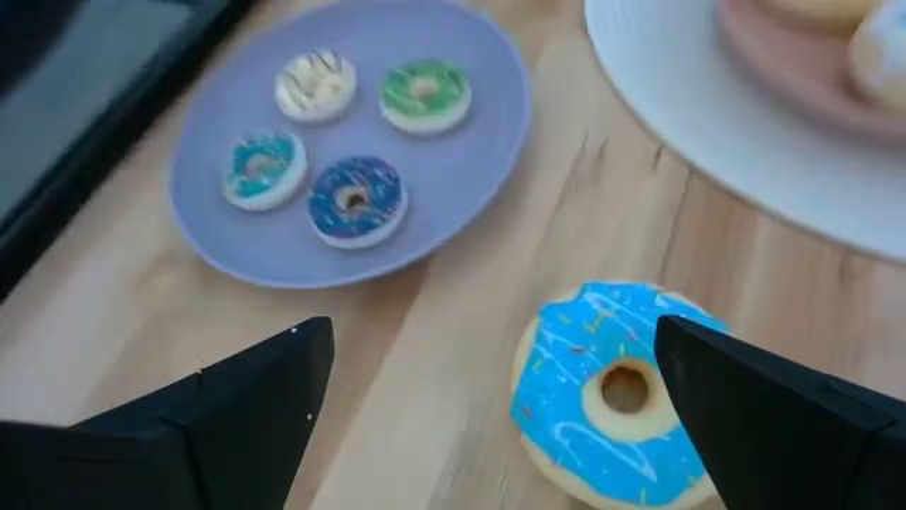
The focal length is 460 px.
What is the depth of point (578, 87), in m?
0.244
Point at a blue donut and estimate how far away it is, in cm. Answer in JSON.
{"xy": [357, 176], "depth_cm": 21.8}
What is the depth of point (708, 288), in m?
0.188
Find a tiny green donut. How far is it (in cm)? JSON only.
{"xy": [426, 85], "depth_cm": 23.7}
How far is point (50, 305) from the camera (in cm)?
24.5
